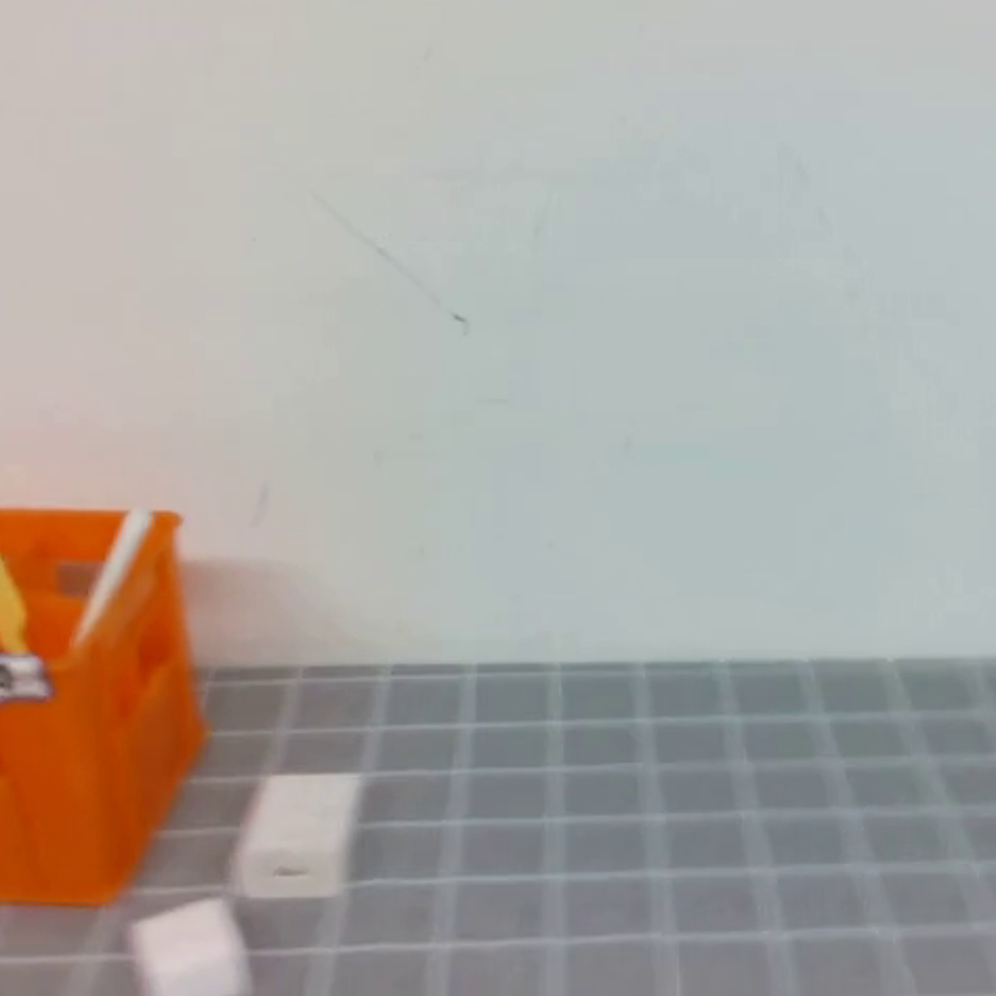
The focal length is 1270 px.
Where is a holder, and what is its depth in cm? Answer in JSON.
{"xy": [76, 707], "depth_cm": 49.7}
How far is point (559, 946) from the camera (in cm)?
53.3
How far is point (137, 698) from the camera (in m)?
0.556
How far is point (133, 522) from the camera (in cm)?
56.7
